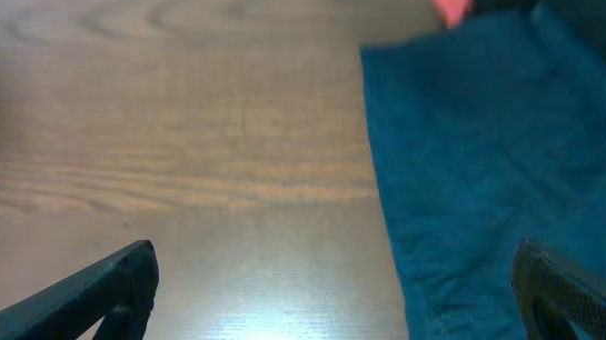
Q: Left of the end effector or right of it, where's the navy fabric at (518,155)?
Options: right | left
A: right
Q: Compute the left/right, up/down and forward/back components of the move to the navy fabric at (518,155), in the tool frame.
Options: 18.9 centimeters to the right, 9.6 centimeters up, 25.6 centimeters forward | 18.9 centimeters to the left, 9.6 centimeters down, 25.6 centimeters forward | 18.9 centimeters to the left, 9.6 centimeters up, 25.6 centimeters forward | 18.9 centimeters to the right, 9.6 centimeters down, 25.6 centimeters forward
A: 18.9 centimeters to the right, 9.6 centimeters down, 25.6 centimeters forward
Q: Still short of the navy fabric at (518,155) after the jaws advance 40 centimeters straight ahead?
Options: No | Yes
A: No
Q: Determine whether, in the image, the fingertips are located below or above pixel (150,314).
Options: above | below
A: above
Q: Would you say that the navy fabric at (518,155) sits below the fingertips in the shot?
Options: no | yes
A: no
